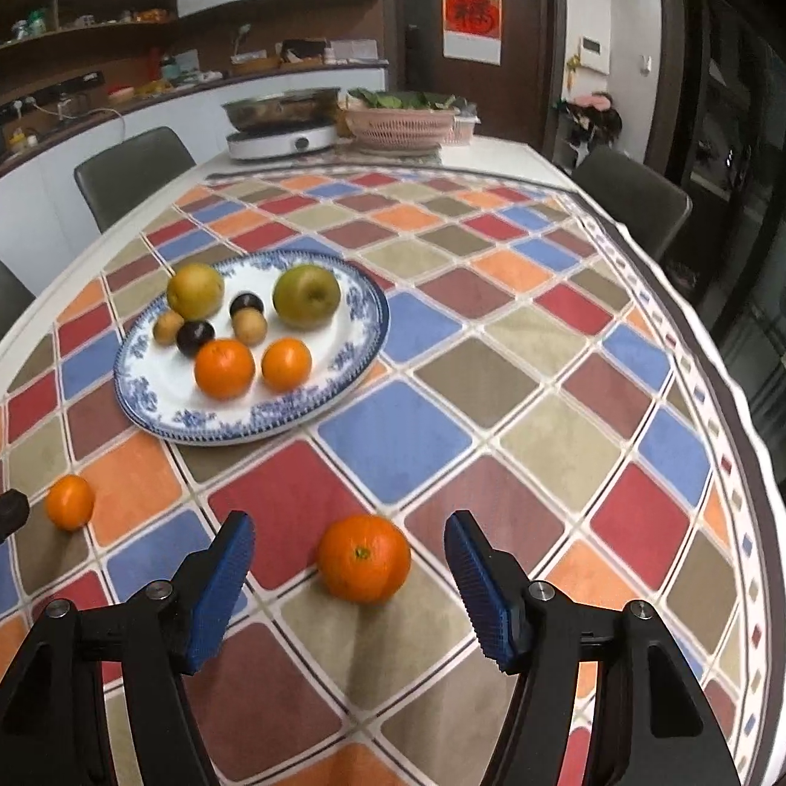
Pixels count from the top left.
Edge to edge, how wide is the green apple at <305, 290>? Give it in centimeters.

Approx. 4.8 centimeters.

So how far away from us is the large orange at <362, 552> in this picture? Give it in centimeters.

Approx. 14.5 centimeters.

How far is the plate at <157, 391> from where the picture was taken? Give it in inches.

Approx. 9.4 inches.

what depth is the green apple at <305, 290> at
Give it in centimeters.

Approx. 24.6 centimeters.

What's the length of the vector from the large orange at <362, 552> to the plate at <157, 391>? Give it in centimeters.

Approx. 18.5 centimeters.

